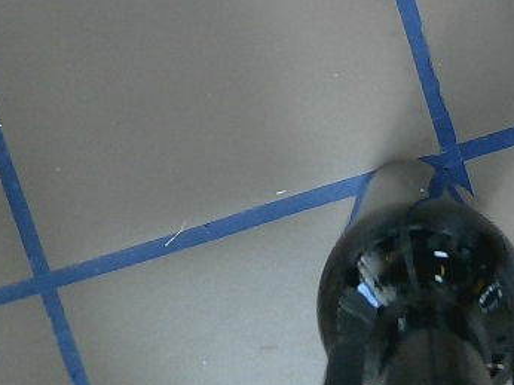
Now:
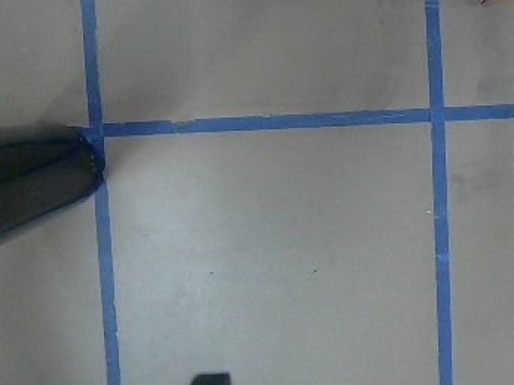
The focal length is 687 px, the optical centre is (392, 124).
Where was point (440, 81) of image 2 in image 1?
out of view
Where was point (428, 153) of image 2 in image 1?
out of view
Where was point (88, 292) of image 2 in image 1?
hidden
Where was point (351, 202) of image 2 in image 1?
out of view
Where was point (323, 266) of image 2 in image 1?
out of view
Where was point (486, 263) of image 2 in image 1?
out of view
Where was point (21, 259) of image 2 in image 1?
hidden
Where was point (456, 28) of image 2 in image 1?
out of view
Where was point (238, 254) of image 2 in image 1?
out of view
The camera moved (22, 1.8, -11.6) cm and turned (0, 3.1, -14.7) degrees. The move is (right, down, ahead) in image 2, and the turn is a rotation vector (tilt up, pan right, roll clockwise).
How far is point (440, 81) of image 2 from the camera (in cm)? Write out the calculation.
In image 1: out of view, so can't triangulate
Depth by eye ≈ 48.7 cm
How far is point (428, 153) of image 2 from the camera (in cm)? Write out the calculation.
In image 1: out of view, so can't triangulate
Depth by eye ≈ 49.1 cm
